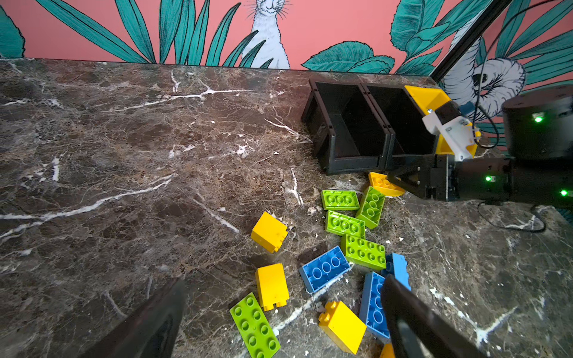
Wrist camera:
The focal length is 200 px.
How far does the hand need to go straight ahead to be even with the yellow studded plastic brick at (341, 323)? Use a full sentence. Answer: Only counting the approach direction, the yellow studded plastic brick at (341, 323) is forward of the fingertip plane by 7.4 cm.
How far does the hand need to go straight ahead to be even with the green lego at (249, 318)? Use a full sentence. Answer: Only counting the approach direction, the green lego at (249, 318) is forward of the fingertip plane by 7.9 cm.
How much should the hand move in the plane perpendicular to the gripper's axis to point right at the green lego at (249, 318)? Use a full sentence. Answer: In the wrist camera view, aligning the jaws with the green lego at (249, 318) takes a move of 3.5 cm to the left and 16.2 cm down.
Relative to where the hand is now, is the yellow studded plastic brick at (341, 323) left or right? Use a full sentence. Answer: To bring the tool in line with the yellow studded plastic brick at (341, 323), nudge it right.
